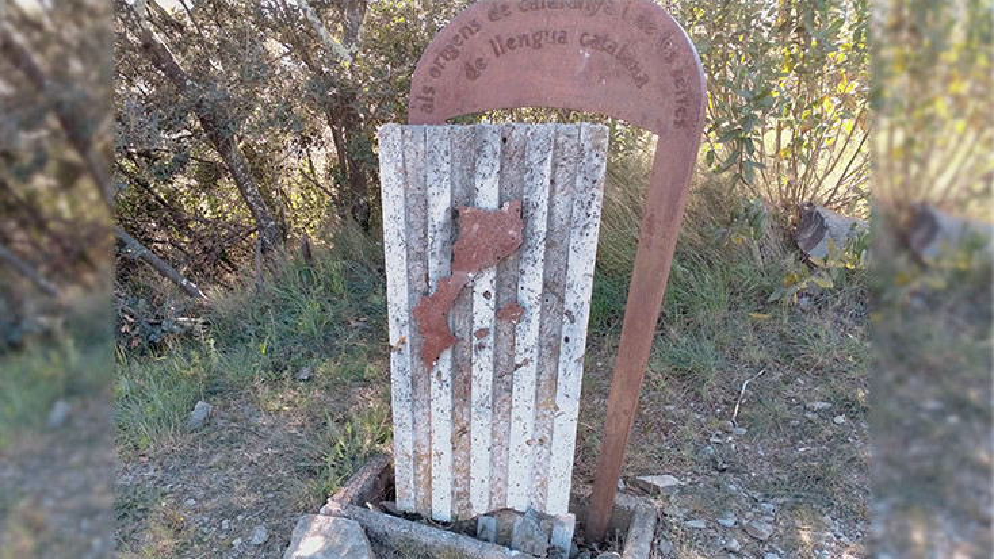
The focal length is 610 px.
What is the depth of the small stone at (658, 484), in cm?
230.9
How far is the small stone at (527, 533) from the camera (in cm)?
194.3
